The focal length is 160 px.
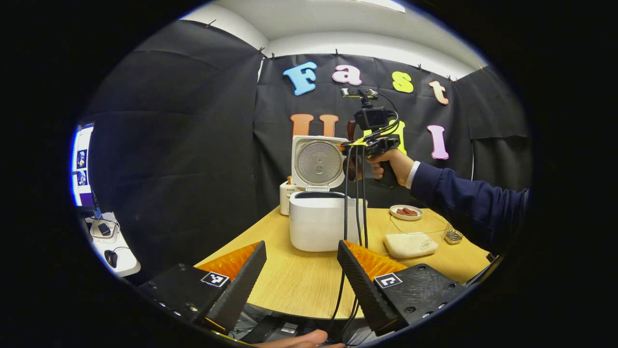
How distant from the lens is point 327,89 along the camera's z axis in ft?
2.882

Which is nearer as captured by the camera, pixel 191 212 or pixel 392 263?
pixel 392 263

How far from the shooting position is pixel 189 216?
1.786 feet

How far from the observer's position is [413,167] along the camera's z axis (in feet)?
0.904

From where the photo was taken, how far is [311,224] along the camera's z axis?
0.356 meters

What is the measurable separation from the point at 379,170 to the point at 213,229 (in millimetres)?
818

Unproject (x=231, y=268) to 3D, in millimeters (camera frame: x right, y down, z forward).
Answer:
(-56, 76, 82)

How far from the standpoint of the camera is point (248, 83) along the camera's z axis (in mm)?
783

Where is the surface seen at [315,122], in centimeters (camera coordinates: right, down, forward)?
(4.1, -38.8, 91.0)

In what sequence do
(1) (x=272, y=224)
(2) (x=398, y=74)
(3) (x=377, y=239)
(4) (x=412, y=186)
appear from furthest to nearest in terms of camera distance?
(2) (x=398, y=74)
(1) (x=272, y=224)
(3) (x=377, y=239)
(4) (x=412, y=186)

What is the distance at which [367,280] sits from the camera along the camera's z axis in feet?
0.232

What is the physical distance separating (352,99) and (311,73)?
0.370 metres

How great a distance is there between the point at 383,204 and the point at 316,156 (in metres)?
0.610

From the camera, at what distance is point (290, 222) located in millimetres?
379

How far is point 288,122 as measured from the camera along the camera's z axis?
0.921m

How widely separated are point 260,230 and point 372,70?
1302mm

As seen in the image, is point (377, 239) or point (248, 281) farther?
point (377, 239)

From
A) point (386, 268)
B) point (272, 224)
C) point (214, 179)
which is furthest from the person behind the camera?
point (214, 179)

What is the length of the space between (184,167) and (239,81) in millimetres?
663

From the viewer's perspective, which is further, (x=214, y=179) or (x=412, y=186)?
(x=214, y=179)

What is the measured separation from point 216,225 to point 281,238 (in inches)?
18.55

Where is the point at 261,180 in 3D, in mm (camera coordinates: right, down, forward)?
(-304, 25, 964)

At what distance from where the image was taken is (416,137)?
31.88 inches
